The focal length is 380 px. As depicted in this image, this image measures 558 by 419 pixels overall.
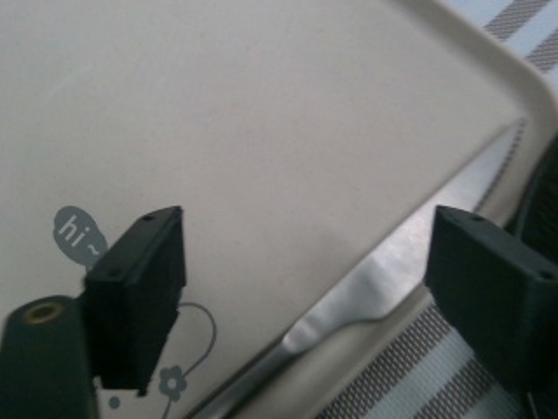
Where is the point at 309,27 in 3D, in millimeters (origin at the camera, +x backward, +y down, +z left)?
(-179, -86, -14)

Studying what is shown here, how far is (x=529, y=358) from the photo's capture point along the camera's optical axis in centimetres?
6.9

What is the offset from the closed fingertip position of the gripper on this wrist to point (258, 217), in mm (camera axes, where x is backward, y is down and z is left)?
(-46, -3, 15)

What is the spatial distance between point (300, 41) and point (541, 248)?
0.427ft

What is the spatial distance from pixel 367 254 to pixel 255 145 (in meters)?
0.066

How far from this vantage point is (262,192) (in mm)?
161

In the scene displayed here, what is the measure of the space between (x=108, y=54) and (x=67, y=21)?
0.033m

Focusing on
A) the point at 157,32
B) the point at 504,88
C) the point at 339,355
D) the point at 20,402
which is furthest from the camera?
the point at 157,32

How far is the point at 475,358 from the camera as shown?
14.0cm

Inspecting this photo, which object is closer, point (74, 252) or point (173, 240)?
point (173, 240)

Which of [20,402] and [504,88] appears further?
[504,88]

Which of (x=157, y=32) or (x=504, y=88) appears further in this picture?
(x=157, y=32)

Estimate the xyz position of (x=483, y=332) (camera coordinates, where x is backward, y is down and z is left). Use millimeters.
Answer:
(-78, 25, -42)

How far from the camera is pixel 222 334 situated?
148 mm

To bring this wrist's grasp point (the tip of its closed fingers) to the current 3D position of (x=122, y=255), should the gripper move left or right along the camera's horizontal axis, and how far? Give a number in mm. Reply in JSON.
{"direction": "left", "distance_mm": 37}

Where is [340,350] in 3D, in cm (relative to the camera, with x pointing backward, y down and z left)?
(-14.3, 5.3, -2.3)

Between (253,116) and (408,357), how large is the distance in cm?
11.7

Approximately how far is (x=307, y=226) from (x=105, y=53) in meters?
0.130

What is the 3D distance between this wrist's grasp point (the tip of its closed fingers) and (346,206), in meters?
0.050

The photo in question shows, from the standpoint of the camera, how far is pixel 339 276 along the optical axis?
151 mm

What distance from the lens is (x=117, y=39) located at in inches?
7.26

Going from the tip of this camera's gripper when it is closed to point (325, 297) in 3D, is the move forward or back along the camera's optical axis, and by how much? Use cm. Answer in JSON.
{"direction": "forward", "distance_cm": 3.6}

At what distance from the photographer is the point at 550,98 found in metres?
0.153

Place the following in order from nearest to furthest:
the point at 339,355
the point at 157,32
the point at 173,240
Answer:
the point at 173,240
the point at 339,355
the point at 157,32

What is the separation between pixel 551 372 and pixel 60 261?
16.8cm

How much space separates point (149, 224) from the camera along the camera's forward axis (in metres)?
0.089

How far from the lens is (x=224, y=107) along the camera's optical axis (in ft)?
0.563
